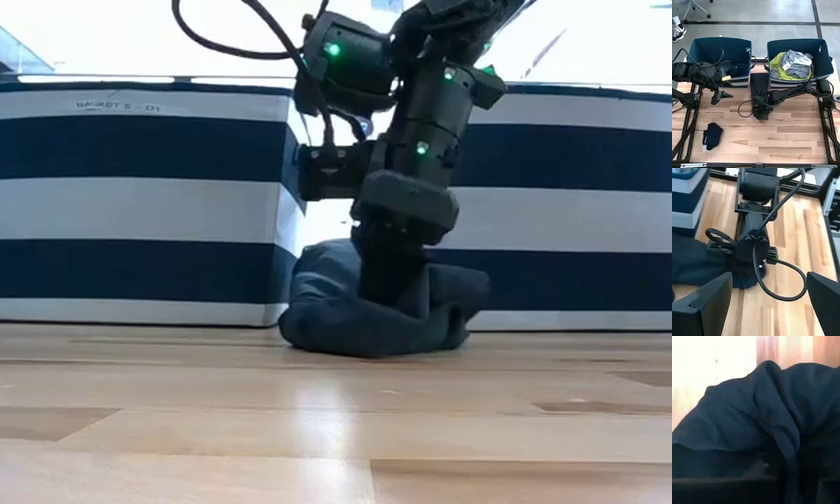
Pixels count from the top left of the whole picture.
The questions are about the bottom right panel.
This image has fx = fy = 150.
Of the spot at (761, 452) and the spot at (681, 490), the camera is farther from the spot at (761, 452).
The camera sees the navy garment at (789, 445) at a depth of 3.7 inches.
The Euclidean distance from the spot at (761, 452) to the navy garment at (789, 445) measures 0.9 inches.
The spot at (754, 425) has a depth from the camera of 4.2 inches.
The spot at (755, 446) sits 4.2 inches from the camera.
